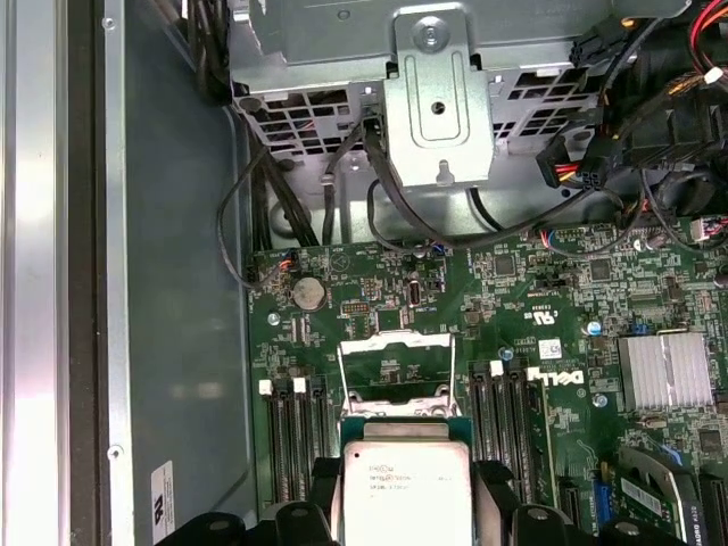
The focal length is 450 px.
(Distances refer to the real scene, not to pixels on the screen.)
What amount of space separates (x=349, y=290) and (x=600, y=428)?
0.17 meters

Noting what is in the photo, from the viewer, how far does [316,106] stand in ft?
0.77

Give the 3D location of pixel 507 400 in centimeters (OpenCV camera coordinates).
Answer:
(8.7, 7.2, 26.8)

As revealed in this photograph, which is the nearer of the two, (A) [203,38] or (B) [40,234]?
(A) [203,38]

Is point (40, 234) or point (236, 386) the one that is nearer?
point (236, 386)

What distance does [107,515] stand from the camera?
0.429 ft

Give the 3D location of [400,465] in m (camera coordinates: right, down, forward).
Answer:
(0.013, 0.062, 0.149)

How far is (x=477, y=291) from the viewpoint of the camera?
0.917ft

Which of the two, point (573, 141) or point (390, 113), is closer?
point (390, 113)

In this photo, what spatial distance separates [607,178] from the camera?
200 millimetres

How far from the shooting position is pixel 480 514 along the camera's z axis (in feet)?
0.46

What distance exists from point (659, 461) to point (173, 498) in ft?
0.72

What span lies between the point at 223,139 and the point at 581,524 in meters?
0.31

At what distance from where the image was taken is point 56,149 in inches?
12.94

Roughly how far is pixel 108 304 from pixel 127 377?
23mm

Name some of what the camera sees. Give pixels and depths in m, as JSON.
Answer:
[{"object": "cpu", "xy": [406, 493], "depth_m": 0.148}]

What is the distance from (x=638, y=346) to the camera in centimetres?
26.3

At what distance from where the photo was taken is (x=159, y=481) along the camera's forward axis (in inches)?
6.66
